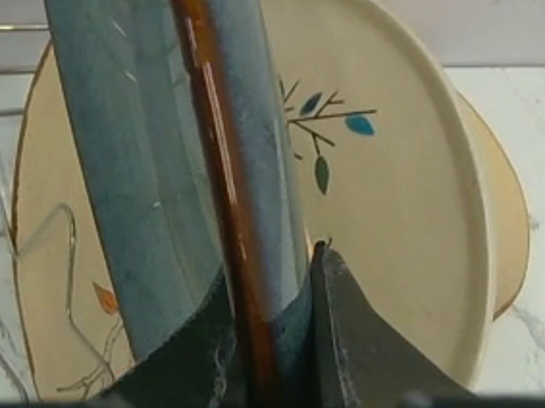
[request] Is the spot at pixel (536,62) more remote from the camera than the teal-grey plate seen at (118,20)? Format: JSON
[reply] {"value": true}
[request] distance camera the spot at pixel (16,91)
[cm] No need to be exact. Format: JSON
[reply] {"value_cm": 40}
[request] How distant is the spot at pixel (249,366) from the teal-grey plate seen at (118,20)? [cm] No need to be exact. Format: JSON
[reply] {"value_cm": 8}
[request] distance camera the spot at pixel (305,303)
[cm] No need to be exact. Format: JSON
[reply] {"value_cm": 11}
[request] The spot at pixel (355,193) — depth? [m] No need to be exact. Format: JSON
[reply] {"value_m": 0.25}
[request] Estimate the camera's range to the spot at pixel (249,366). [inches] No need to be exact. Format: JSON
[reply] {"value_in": 4}
